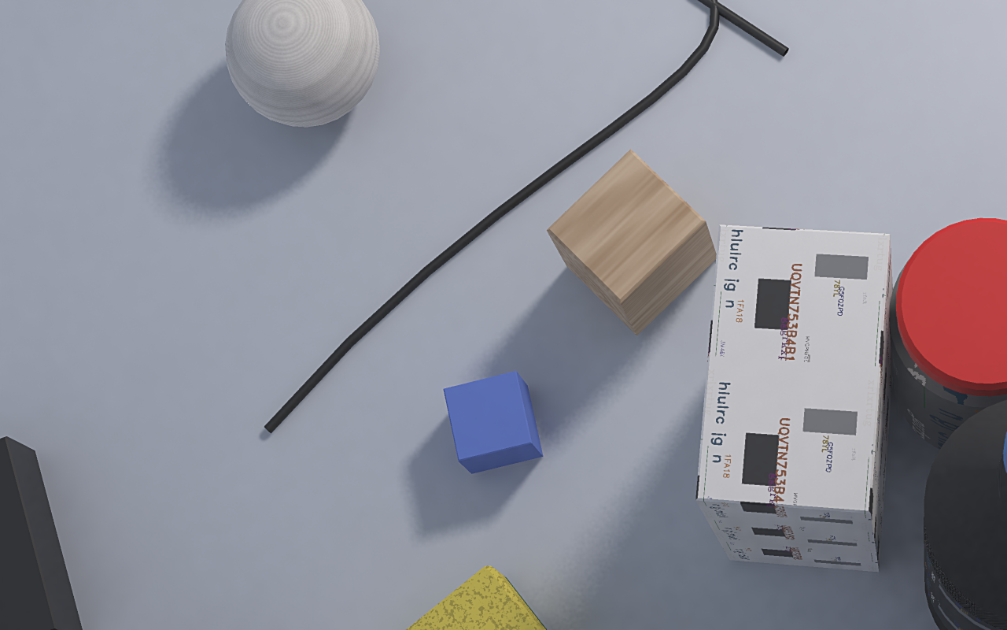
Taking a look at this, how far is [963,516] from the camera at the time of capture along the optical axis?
0.78 m

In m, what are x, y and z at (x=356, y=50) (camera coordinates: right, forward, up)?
(-0.062, 1.025, 0.112)

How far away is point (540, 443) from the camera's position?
40.19 inches

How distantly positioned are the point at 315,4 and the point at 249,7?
0.096 feet

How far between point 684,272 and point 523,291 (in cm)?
7.5

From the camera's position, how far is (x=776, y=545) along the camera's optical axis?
94.0 cm

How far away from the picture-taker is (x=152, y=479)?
41.27 inches

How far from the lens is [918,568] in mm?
984

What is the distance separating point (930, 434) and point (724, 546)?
9.5 centimetres

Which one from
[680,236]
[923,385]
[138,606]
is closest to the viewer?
[923,385]

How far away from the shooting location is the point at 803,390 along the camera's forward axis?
852mm

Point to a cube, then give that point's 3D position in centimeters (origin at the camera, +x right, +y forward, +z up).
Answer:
(492, 422), at (-0.4, 99.6, -4.4)

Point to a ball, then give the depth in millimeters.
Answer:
(302, 57), 1015 millimeters

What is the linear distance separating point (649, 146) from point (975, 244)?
0.675ft

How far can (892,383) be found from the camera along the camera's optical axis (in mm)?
1004

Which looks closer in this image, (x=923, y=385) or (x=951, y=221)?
(x=923, y=385)

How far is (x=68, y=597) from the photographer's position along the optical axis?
1.03m

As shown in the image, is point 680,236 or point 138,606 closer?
point 680,236

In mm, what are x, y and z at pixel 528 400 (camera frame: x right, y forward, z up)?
(10, 1017, -36)
